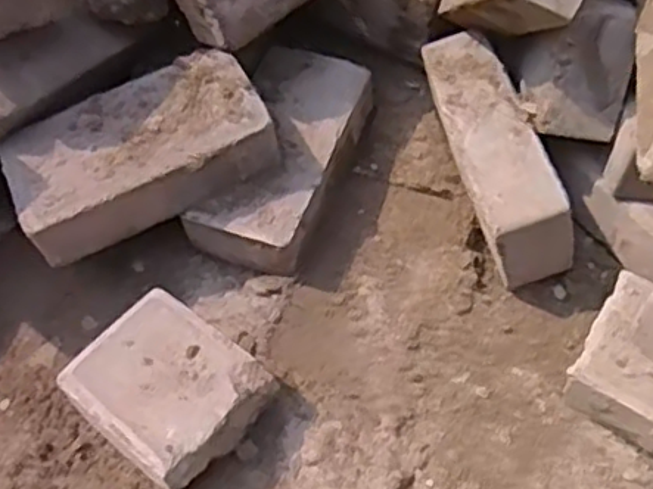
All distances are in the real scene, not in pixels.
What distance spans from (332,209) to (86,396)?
0.28 meters

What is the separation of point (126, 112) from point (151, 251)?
0.12m

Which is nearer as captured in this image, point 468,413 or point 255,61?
point 468,413

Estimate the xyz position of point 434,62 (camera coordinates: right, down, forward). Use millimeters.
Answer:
(93, -157, 720)

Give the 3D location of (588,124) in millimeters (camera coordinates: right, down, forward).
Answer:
(207, -95, 655)

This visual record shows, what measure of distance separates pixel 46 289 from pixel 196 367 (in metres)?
0.20

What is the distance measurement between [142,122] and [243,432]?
257 mm

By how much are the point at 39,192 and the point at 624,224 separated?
46.5 centimetres

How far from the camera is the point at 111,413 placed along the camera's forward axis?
61.0 cm

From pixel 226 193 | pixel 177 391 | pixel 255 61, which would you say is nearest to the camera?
pixel 177 391

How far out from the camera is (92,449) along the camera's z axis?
0.66 metres

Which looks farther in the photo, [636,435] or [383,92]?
[383,92]

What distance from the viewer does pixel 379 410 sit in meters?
0.66

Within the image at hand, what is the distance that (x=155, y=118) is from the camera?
2.207 ft

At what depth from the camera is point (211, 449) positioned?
0.60 m

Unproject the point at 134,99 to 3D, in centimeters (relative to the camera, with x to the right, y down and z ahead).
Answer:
(-15.7, -11.9, 69.4)

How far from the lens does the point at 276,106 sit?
2.481 feet

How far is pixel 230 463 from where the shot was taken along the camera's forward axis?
2.092ft

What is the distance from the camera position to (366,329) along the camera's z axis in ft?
2.30

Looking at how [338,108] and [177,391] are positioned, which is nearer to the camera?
[177,391]

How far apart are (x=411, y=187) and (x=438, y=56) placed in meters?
0.12

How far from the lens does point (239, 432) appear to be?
638 mm

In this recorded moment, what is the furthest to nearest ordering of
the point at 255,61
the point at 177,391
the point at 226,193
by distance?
the point at 255,61
the point at 226,193
the point at 177,391
